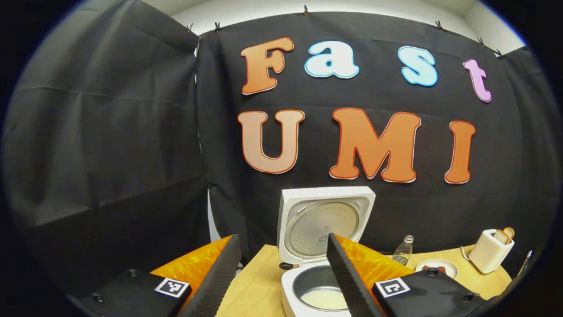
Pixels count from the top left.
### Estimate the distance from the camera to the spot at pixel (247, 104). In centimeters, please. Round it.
84

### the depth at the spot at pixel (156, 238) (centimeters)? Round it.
58

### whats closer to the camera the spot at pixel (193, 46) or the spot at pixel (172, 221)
spot at pixel (172, 221)

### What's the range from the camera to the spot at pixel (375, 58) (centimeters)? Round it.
62

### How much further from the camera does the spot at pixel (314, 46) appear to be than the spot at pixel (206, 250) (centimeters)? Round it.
59

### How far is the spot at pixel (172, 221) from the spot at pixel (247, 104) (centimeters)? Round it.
69

